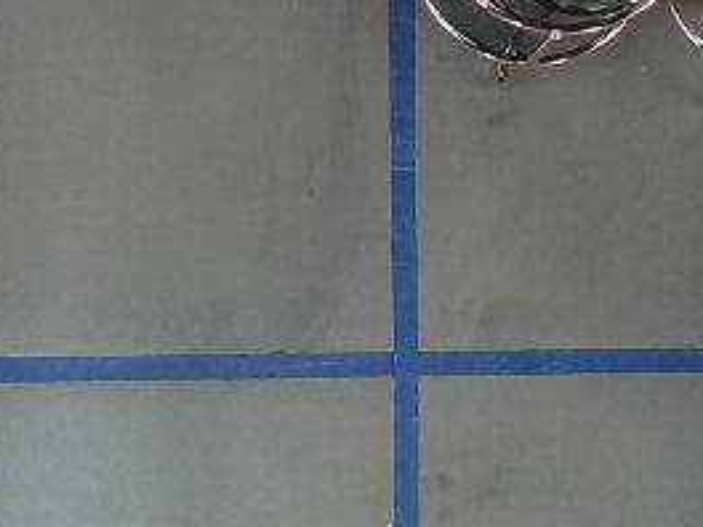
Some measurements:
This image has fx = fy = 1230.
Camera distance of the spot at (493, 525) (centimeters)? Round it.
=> Looks like 49 centimeters.
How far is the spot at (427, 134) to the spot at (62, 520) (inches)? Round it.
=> Around 8 inches.
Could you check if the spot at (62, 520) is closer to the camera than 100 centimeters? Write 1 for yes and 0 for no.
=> 1
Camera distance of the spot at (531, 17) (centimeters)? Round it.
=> Depth: 37 centimeters.
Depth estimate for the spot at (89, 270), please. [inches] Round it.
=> The spot at (89, 270) sits about 19 inches away.
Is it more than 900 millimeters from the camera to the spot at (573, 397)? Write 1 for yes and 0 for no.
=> 0
